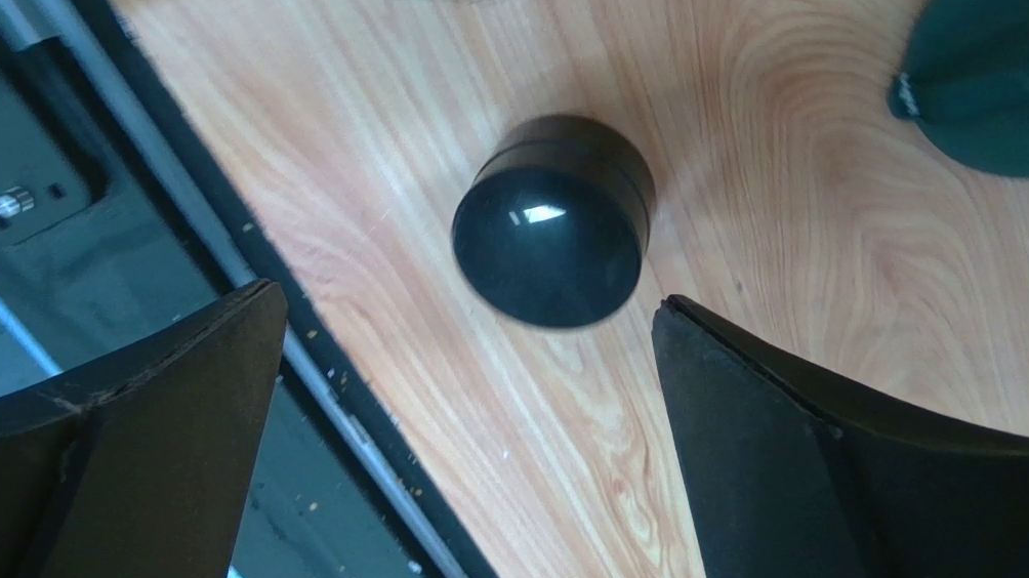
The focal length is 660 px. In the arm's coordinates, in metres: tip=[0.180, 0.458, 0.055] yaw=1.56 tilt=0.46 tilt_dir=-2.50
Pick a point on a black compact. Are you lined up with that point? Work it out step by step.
Black compact: at (557, 206)
Going straight down, the gripper lands at: (482, 271)
Error right in the image: about 0.017 m
Error up in the image: about 0.020 m
Image right, in the arm's axes = (cos(yaw), sin(yaw)) = (cos(1.56), sin(1.56)) = (0.011, 1.000)
Image up, in the arm's axes = (-sin(yaw), cos(yaw)) = (-1.000, 0.011)
Move = error right * image right + error up * image up = 0.017 * (0.011, 1.000) + 0.020 * (-1.000, 0.011) = (-0.020, 0.017) m
New position = tip + move = (0.180, 0.458) + (-0.020, 0.017) = (0.160, 0.475) m
Distance to move = sqrt((-0.020)^2 + 0.017^2) = 0.026 m
Lined up (within 0.02 m)? 0.026 >= 0.02, so no
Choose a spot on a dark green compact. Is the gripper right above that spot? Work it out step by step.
Dark green compact: at (1013, 83)
Going straight down, the gripper lands at: (482, 271)
Error right in the image: about 0.098 m
Error up in the image: about 0.050 m
Image right, in the arm's axes = (cos(yaw), sin(yaw)) = (cos(1.56), sin(1.56)) = (0.011, 1.000)
Image up, in the arm's axes = (-sin(yaw), cos(yaw)) = (-1.000, 0.011)
Move = error right * image right + error up * image up = 0.098 * (0.011, 1.000) + 0.050 * (-1.000, 0.011) = (-0.049, 0.099) m
New position = tip + move = (0.180, 0.458) + (-0.049, 0.099) = (0.131, 0.557) m
Distance to move = sqrt((-0.049)^2 + 0.099^2) = 0.110 m
Lined up (within 0.02 m)? 0.110 >= 0.02, so no
